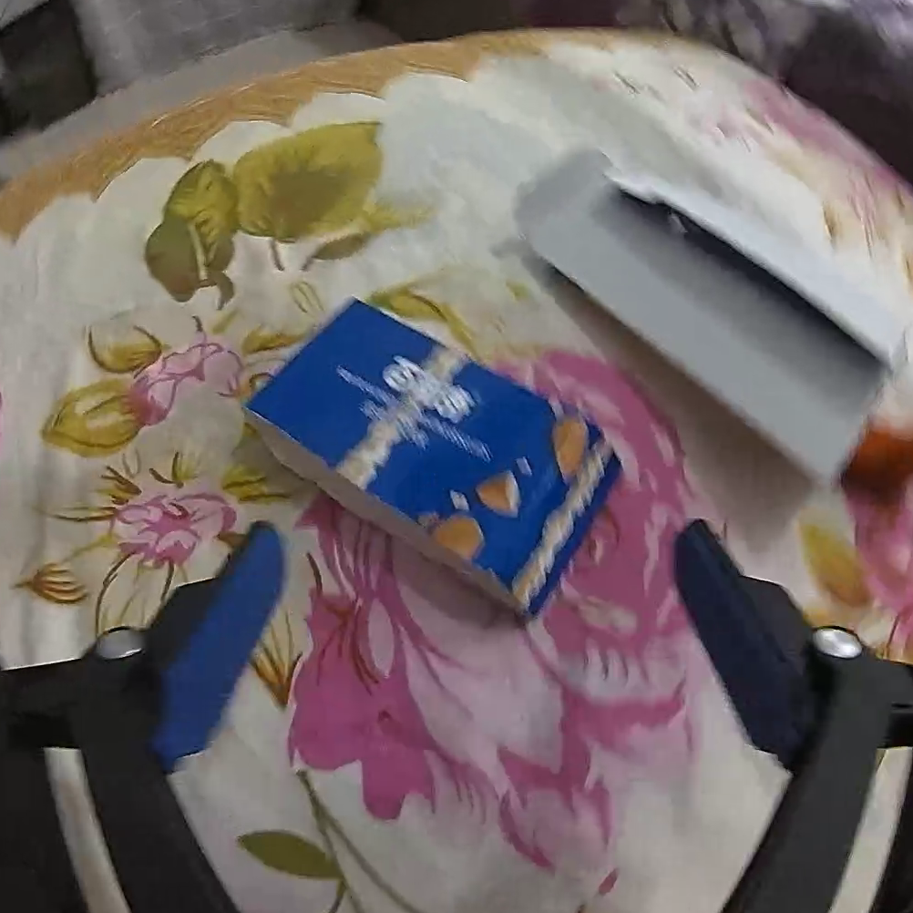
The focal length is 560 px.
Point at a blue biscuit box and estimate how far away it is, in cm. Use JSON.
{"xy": [489, 477], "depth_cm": 14.7}
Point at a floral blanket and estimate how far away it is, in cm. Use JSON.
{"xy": [428, 781], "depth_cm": 11.6}
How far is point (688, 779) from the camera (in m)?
0.12
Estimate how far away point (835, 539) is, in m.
0.15
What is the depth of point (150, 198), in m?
0.25
